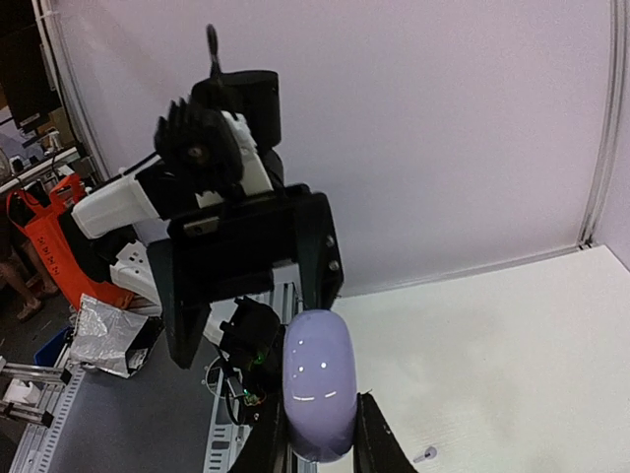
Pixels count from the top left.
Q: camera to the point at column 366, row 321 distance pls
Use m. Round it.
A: 0.59 m, roughly.
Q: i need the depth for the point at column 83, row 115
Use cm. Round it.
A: It's about 47 cm away.
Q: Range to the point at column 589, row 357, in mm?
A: Depth: 405 mm.
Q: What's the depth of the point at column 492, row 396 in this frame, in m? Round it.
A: 0.41 m or so.
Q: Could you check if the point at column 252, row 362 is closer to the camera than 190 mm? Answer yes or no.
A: no
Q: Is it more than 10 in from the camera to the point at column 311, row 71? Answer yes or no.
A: yes
